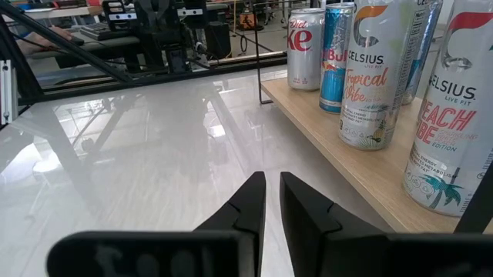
closer to the fingers: the pale canned beverage near (x=451, y=157) or the can near (x=389, y=19)

The pale canned beverage

